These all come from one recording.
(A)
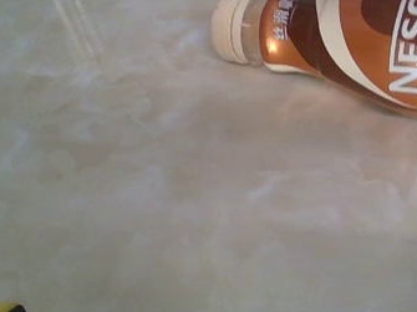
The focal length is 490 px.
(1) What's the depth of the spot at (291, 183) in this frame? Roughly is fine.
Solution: approx. 0.19 metres
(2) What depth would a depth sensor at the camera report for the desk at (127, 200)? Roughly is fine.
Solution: approx. 0.20 metres
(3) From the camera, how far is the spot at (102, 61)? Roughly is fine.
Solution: approx. 0.26 metres
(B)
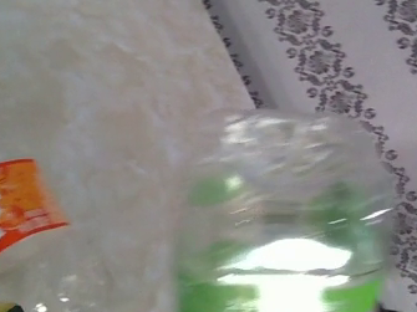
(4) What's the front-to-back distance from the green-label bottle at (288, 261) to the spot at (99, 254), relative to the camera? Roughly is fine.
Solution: approx. 0.22 metres
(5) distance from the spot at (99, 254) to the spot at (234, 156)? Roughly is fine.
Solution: approx. 0.23 metres
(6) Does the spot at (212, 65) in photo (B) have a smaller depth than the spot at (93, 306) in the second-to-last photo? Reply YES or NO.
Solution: NO
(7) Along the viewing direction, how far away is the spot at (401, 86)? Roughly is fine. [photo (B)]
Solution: approx. 0.58 metres
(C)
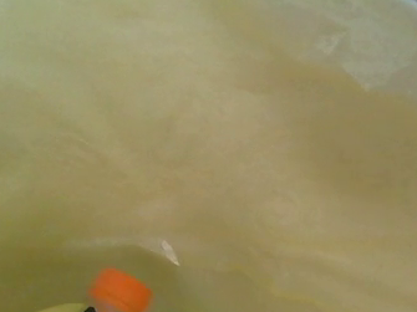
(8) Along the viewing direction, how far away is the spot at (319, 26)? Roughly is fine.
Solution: approx. 0.11 metres
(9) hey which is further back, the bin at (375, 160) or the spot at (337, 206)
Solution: the spot at (337, 206)
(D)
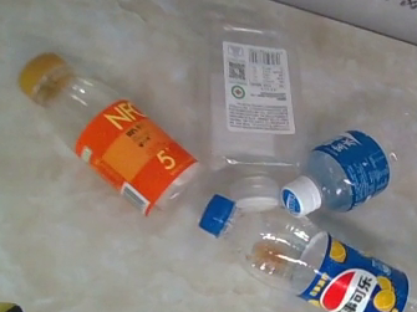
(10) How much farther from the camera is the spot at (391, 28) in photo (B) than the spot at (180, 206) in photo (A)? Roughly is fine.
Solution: 0.37 metres
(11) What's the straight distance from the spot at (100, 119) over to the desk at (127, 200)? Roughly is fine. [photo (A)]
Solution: approx. 0.05 metres
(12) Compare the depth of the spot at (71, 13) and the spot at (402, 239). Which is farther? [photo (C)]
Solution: the spot at (402, 239)
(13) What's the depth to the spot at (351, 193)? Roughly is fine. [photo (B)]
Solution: approx. 0.12 metres
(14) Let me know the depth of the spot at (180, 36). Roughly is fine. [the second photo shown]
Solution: approx. 0.53 metres
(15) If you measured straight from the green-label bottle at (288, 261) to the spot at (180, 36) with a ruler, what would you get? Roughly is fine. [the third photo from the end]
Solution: approx. 0.45 metres
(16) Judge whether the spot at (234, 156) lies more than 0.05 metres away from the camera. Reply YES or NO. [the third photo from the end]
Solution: YES
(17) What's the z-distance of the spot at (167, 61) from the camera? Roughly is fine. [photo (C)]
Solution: approx. 0.14 metres
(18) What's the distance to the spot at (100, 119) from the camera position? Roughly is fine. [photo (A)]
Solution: approx. 0.23 metres
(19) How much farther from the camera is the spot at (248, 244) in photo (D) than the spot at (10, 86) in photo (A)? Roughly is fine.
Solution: 0.12 metres
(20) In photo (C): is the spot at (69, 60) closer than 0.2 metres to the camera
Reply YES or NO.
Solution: YES
